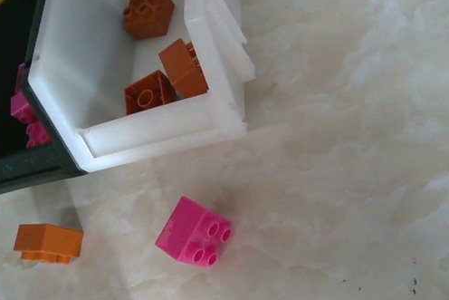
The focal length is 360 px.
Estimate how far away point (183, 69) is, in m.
0.225
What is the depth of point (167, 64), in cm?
23.2
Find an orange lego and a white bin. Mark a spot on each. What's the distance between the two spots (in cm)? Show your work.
Orange lego: at (44, 243), depth ≈ 23.9 cm
White bin: at (86, 58), depth ≈ 24.9 cm
Gap in the image plane ≈ 13.1 cm
Depth gap = 24.9 − 23.9 = 1.0 cm
Total distance = √(gap in the image plane² + depth gap²) = √(13.1² + 1.0²) = 13.1 cm
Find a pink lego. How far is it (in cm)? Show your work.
Pixel: (193, 237)
Opposite edges: (180, 261), (209, 211)
Span in pixels = √((209 − 180)² + (261 − 211)²) = 58 px
Physical span ≈ 3.1 cm
Depth = focal length × physical span ÷ span in pixels = 360 × 3.1 ÷ 58 = 19.2 cm
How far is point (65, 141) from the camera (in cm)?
23.2
